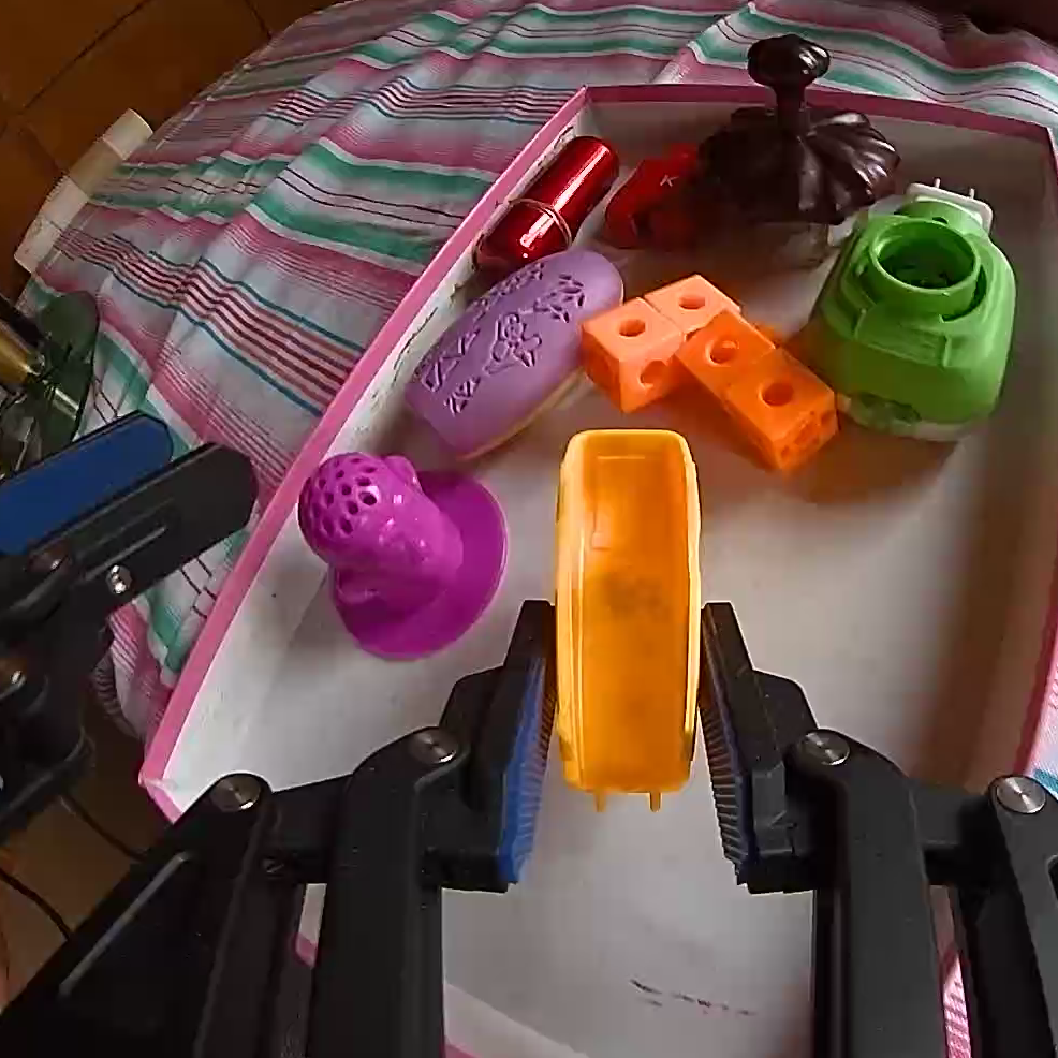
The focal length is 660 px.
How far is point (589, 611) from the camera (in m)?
0.114
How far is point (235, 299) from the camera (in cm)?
28.6
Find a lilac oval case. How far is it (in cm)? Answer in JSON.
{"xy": [511, 352], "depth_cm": 17.5}
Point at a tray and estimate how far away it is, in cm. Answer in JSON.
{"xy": [898, 575], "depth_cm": 14.3}
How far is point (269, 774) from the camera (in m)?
0.152
